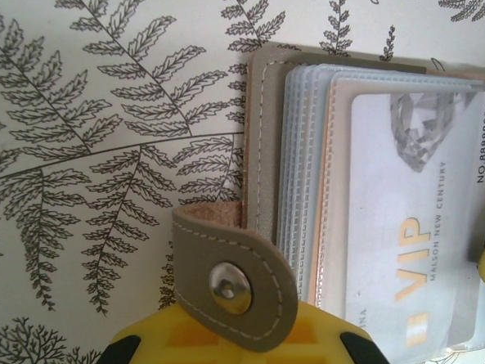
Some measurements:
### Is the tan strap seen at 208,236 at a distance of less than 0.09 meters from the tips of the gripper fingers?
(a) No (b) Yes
(b) Yes

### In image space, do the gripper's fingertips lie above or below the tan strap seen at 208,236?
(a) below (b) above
(a) below

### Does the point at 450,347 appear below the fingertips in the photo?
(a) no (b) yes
(b) yes

